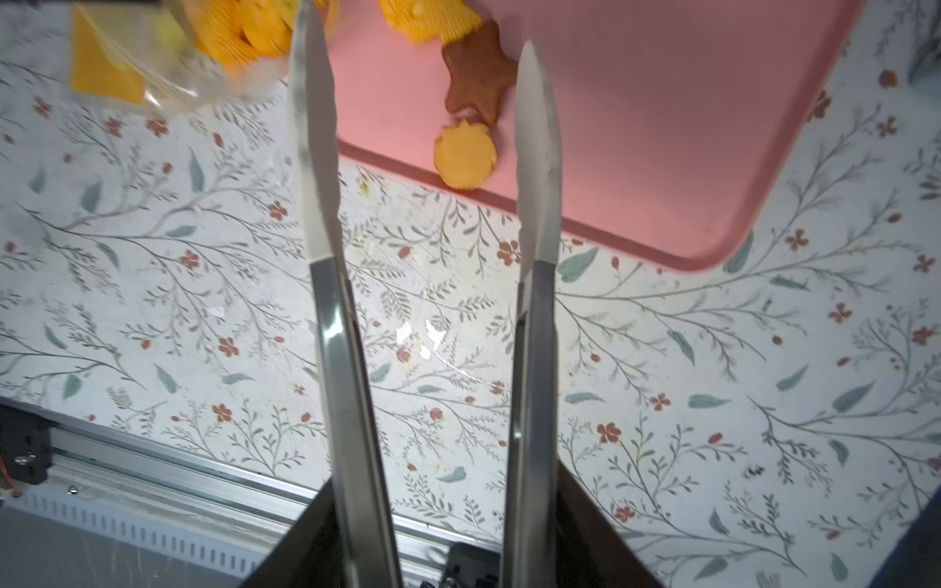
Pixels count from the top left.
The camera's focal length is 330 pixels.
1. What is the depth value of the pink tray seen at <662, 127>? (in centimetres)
21.5 cm.
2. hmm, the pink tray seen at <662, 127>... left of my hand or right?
Right.
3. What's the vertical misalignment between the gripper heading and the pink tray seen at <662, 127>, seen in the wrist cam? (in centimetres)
Up 8.0 cm.
